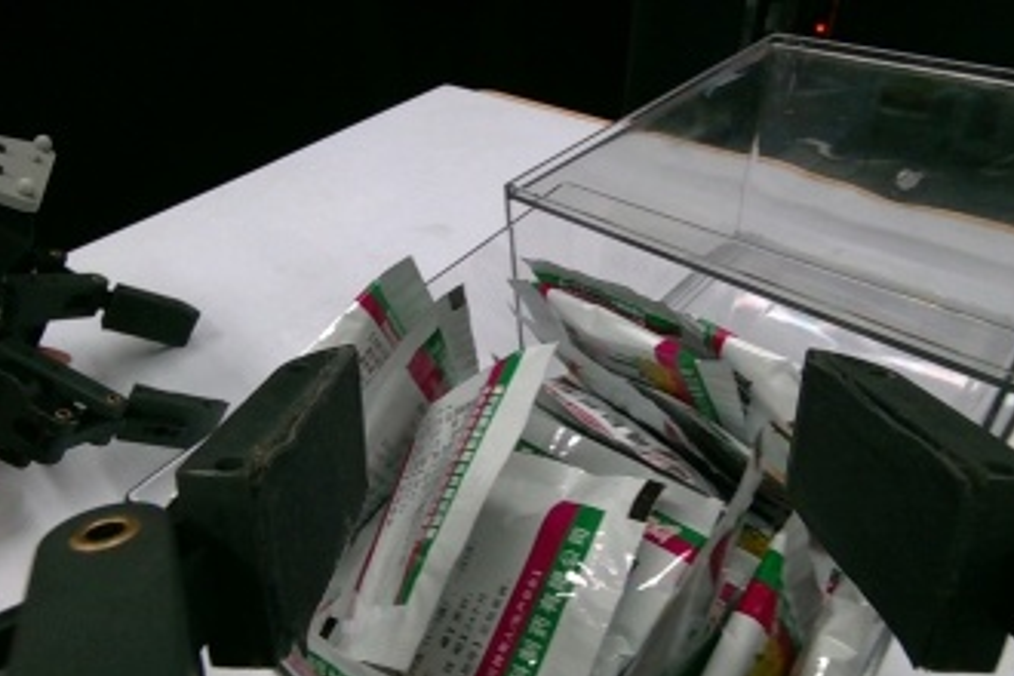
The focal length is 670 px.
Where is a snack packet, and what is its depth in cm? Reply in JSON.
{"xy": [468, 434], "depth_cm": 13.8}
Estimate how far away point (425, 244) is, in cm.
40.6
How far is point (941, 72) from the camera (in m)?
0.275
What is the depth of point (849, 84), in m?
0.301
